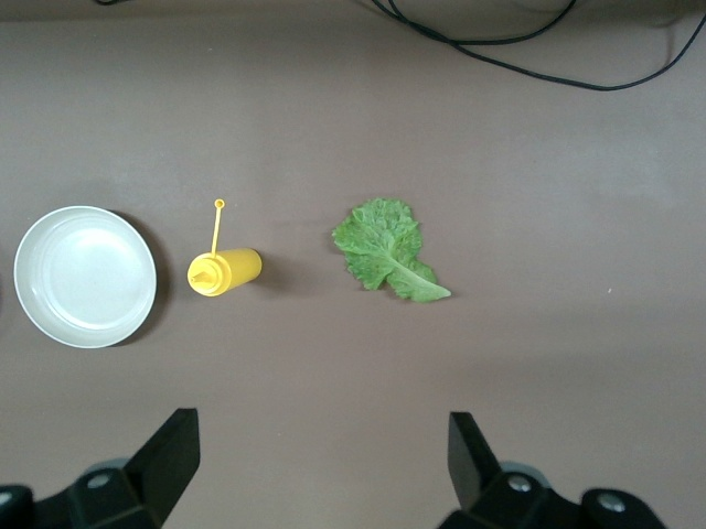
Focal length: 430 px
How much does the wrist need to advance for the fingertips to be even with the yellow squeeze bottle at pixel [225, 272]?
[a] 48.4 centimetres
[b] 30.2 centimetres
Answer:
[b] 30.2 centimetres
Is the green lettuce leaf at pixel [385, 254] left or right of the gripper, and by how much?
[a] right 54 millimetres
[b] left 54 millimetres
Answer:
[a] right 54 millimetres
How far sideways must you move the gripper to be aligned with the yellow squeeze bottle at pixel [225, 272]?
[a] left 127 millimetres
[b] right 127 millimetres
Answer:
[a] left 127 millimetres
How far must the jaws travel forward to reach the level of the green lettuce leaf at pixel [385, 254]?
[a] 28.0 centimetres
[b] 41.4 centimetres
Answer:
[b] 41.4 centimetres
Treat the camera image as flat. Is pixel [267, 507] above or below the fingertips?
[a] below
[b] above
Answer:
[a] below
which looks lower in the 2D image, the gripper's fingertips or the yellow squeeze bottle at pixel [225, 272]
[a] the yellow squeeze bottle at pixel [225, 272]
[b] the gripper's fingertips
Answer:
[b] the gripper's fingertips
